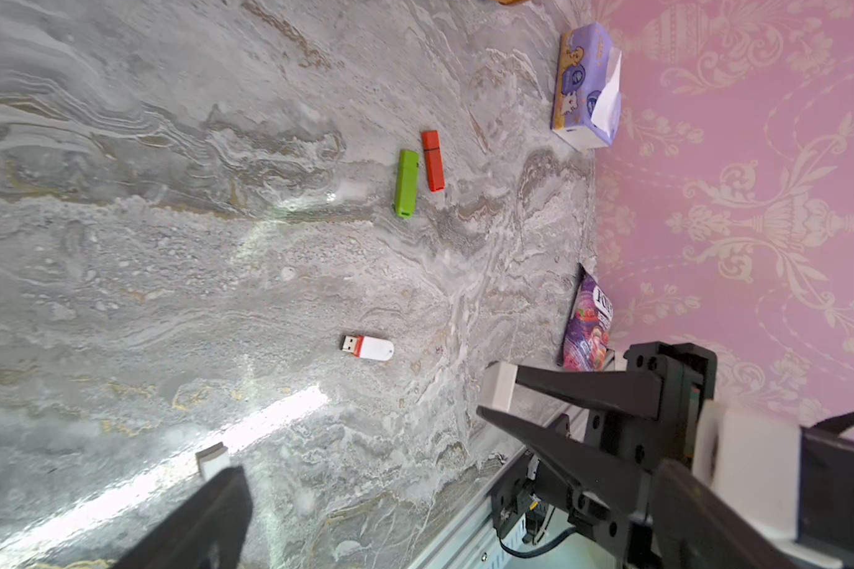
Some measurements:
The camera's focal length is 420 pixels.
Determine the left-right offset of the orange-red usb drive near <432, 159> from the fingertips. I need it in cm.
1.8 centimeters to the left
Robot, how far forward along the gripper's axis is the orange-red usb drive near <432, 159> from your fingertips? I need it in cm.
33.9 centimeters
